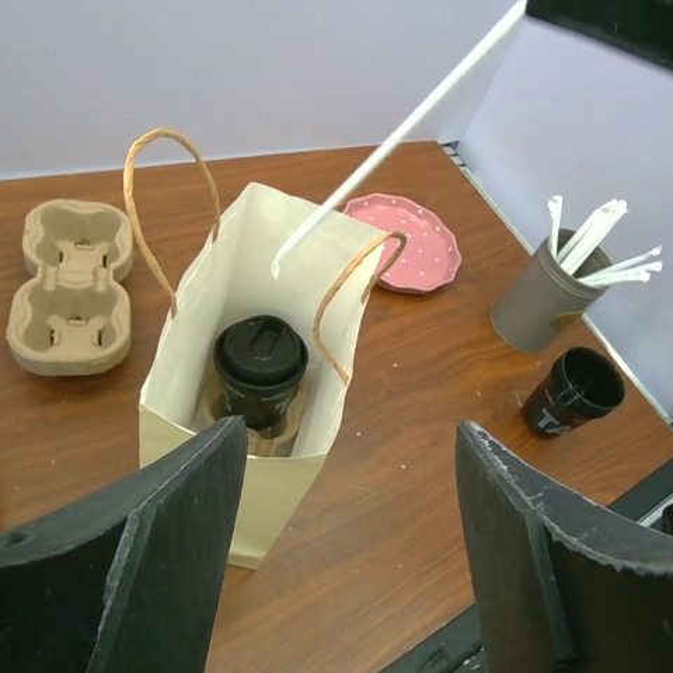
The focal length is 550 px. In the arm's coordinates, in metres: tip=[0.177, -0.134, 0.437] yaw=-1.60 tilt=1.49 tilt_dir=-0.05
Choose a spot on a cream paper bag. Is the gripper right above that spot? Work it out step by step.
Cream paper bag: at (331, 260)
Going straight down, the gripper lands at: (213, 650)
Offset right in the image ≈ 0.035 m
Offset up in the image ≈ 0.274 m
Image right, in the arm's axes = (cos(yaw), sin(yaw)) = (cos(-1.60), sin(-1.60)) = (-0.029, -1.000)
Image up, in the arm's axes = (-sin(yaw), cos(yaw)) = (1.000, -0.029)
Move = offset right * image right + offset up * image up = 0.035 * (-0.029, -1.000) + 0.274 * (1.000, -0.029) = (0.273, -0.043) m
Goal = tip + move = (0.177, -0.134) + (0.273, -0.043) = (0.450, -0.177) m
Length of the move = sqrt(0.273^2 + (-0.043)^2) = 0.276 m
Lined up (within 0.02 m)? 0.276 >= 0.02, so no
